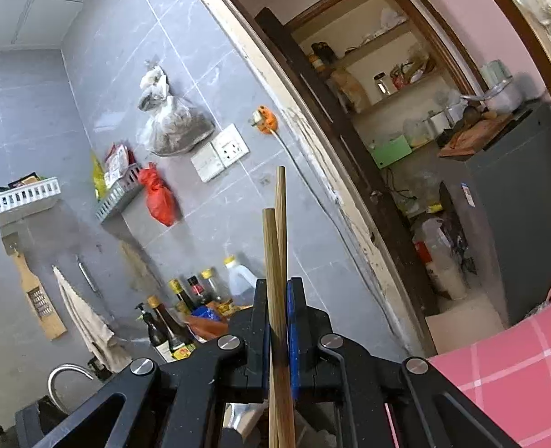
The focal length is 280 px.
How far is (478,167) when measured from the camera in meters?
0.751

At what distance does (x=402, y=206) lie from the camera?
1.771 m

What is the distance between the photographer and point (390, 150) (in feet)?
5.186

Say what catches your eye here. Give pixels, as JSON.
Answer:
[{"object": "tablecloth", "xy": [544, 369]}]

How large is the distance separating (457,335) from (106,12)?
2.196 metres

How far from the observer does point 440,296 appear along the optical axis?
1.452m

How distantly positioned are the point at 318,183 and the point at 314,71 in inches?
38.20

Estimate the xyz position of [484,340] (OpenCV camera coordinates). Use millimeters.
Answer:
(316, 179, 308)

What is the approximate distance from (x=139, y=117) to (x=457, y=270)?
5.629ft

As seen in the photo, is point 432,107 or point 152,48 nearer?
point 152,48

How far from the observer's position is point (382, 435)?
0.046m

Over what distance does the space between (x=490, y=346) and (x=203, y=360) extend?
412 millimetres

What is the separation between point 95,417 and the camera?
0.046 metres

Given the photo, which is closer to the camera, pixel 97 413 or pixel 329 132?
pixel 97 413

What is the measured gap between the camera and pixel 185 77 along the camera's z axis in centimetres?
68.4

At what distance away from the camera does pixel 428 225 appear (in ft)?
4.782

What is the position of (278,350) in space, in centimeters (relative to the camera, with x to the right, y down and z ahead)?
(0.1, 4.5, 9.2)

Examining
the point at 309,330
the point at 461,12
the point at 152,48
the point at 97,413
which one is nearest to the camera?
the point at 97,413
